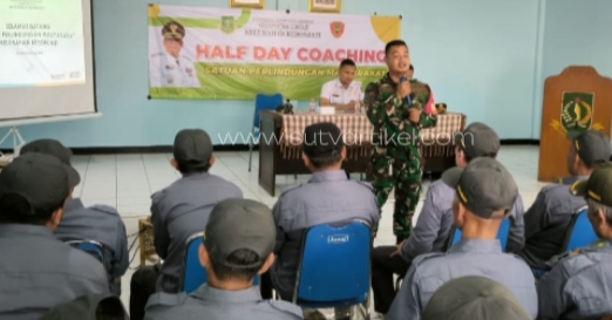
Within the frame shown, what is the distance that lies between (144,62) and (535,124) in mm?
6371

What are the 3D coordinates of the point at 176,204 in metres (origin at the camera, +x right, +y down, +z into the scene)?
(-0.53, 0.18, 2.48)

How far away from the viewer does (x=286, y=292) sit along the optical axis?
2629 millimetres

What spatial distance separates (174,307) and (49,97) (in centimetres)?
555

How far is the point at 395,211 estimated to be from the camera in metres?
4.13

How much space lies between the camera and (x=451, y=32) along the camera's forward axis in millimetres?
9364

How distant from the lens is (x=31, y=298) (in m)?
1.56

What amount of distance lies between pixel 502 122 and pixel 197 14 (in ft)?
17.1

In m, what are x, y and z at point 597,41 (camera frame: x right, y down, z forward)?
(4.25, -1.73, 8.43)

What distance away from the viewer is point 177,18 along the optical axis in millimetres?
8238

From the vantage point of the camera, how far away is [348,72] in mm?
7052

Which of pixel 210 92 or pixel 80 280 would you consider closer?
pixel 80 280

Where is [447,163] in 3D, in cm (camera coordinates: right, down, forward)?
(157, 4, 657)

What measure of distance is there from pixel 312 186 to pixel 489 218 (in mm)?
1006

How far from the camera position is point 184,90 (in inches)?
333

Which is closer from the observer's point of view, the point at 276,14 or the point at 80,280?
the point at 80,280

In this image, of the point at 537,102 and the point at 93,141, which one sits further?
the point at 537,102

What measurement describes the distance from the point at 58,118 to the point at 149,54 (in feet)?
6.89

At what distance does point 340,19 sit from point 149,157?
336 cm

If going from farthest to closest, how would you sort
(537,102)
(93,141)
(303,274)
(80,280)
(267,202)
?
(537,102)
(93,141)
(267,202)
(303,274)
(80,280)

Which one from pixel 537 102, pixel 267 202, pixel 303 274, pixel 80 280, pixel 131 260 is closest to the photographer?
pixel 80 280

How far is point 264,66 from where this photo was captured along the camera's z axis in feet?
28.2

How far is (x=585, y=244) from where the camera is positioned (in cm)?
262
